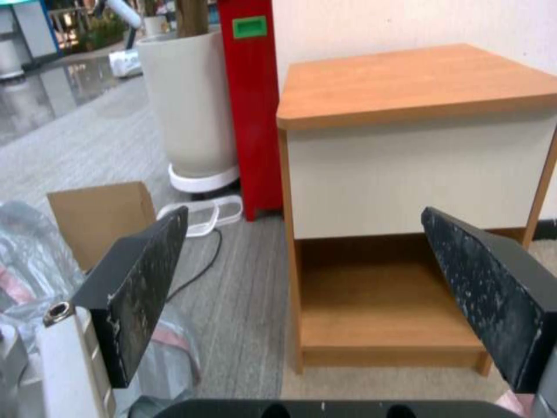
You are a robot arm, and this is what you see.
Prompt: In this image, which is closer: the spot at pixel x=206, y=181 or the red bin at x=252, y=104?
Response: red bin at x=252, y=104

Prompt: the camera and the white plant pot at x=189, y=104 more than 23 inches apart?
Response: Yes

Prompt: Identify whichever of the spot at pixel x=126, y=368 and the spot at pixel x=454, y=335 lies farther from the camera.
Response: spot at pixel x=454, y=335

Prompt: Let me check the distance from the red bin at x=252, y=104 to the white plant pot at x=189, y=104. (Unit: inches) Just the number.
Response: 9.8

